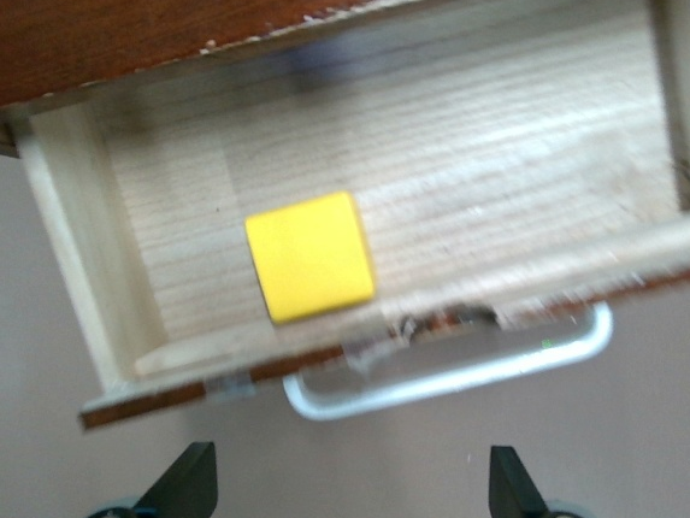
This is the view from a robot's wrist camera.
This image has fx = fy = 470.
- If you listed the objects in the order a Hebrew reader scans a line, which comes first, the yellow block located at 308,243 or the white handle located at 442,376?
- The white handle
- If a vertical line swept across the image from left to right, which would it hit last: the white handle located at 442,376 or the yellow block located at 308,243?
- The white handle
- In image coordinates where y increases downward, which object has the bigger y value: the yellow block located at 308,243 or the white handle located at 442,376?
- The white handle
